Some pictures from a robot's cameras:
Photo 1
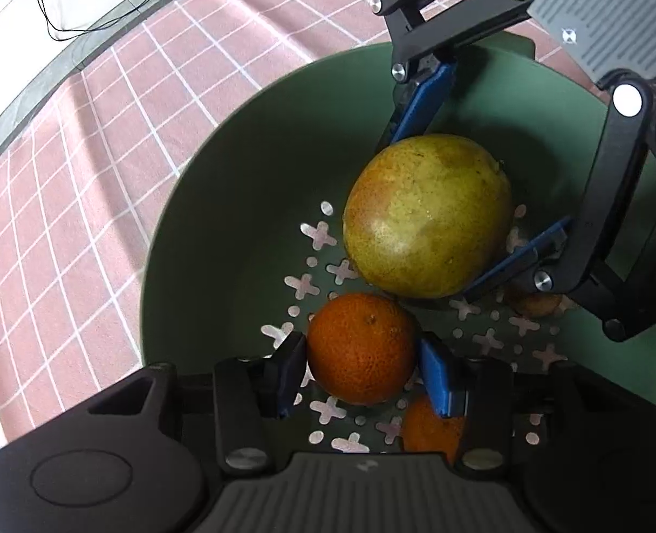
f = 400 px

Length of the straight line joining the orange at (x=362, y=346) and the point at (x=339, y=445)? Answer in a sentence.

It comes to 2.4 inches.

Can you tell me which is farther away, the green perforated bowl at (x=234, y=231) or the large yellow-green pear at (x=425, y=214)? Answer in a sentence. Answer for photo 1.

That would be the green perforated bowl.

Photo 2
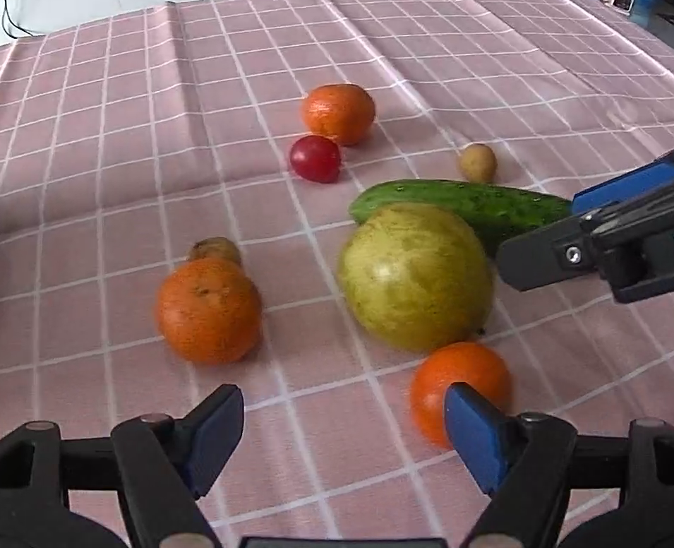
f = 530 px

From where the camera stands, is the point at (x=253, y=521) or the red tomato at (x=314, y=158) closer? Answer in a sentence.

The closer one is the point at (x=253, y=521).

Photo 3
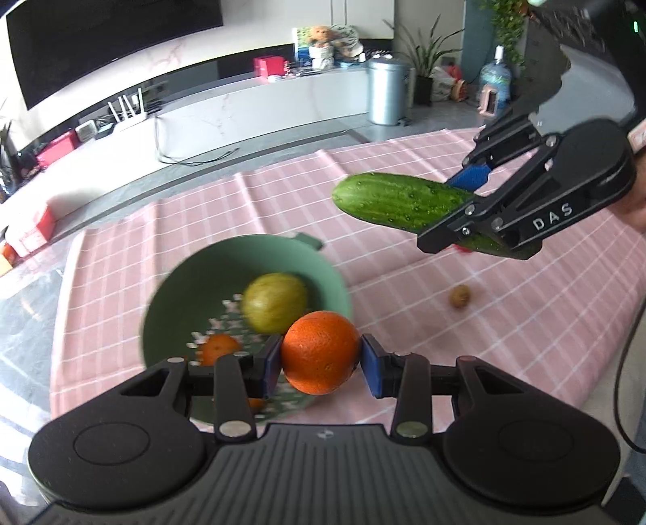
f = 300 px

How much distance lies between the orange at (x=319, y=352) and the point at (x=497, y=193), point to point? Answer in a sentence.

That's roughly 4.7 inches.

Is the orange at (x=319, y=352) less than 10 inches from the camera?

yes

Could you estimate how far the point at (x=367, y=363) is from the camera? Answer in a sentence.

It's about 5.2 inches away.

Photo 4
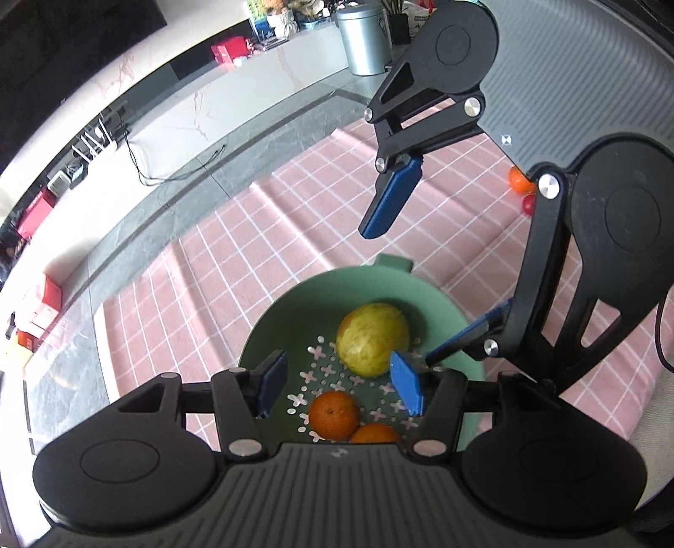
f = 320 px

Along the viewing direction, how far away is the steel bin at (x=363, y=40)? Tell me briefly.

49.6 inches from the camera.

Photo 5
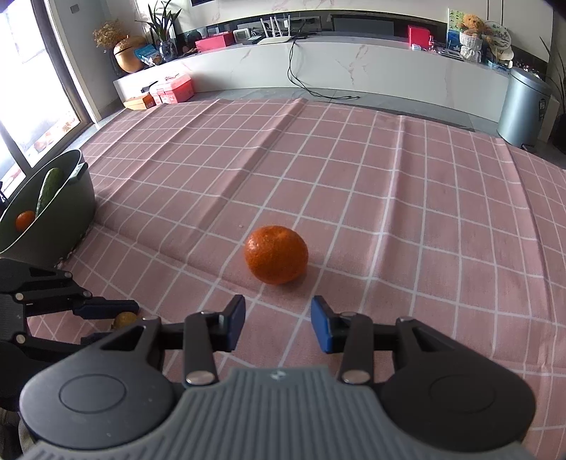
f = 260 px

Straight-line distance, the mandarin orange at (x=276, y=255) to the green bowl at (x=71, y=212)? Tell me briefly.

10.3 inches or so.

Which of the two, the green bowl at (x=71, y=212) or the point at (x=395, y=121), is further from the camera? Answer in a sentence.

The point at (x=395, y=121) is the farther one.

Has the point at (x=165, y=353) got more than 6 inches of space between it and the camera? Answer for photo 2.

yes

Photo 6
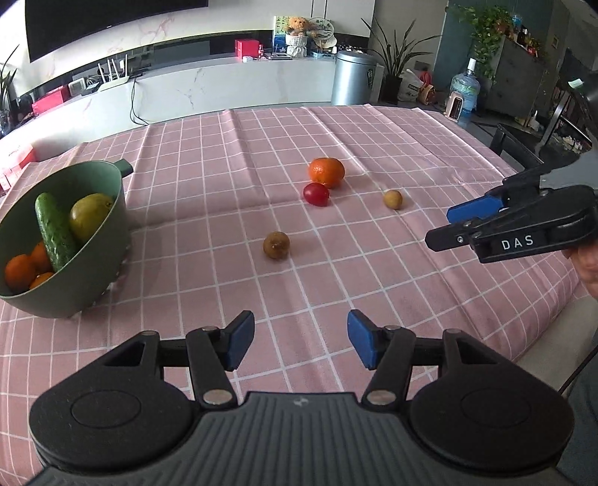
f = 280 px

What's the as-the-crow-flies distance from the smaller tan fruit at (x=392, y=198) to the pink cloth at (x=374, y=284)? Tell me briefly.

Just about 5.2 inches.

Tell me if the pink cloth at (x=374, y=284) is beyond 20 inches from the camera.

no

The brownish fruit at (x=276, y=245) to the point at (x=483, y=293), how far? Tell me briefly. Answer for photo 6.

About 9.5 inches.

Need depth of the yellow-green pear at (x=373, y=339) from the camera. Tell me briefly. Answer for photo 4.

About 10.6 inches from the camera.

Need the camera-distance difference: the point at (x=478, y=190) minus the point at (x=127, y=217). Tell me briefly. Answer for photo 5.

Approximately -2.1 inches.

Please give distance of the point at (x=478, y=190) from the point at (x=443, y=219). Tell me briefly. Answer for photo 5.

Close to 3.0 inches.

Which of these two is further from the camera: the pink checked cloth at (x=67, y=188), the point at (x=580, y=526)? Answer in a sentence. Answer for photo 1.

That would be the pink checked cloth at (x=67, y=188).

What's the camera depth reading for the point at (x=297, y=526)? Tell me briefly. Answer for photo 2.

Somewhere near 7.4 inches.

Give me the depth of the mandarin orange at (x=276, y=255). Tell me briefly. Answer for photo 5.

Maybe 7.1 inches.

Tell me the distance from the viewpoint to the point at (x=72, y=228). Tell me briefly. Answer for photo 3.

About 46.1 inches from the camera.

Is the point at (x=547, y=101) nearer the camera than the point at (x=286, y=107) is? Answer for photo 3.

yes

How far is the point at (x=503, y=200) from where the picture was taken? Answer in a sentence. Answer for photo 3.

The depth is 5.2 inches.

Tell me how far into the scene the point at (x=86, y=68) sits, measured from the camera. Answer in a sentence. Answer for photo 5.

It's about 63.1 inches away.

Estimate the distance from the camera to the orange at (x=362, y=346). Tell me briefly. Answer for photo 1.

About 5.7 inches from the camera.

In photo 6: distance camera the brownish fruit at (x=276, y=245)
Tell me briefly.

Approximately 10.7 inches.

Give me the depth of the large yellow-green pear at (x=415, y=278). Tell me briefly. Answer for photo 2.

Depth: 8.0 inches.

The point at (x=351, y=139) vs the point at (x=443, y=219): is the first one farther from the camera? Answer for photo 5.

yes

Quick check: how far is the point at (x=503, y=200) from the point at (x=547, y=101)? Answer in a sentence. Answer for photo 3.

The distance is about 3.4 inches.

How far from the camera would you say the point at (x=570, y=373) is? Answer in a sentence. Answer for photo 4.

It's 3.3 inches away.

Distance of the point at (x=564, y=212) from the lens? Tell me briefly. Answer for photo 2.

Roughly 10.2 inches.

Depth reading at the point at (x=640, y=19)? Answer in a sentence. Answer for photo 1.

It's roughly 2.1 inches from the lens.

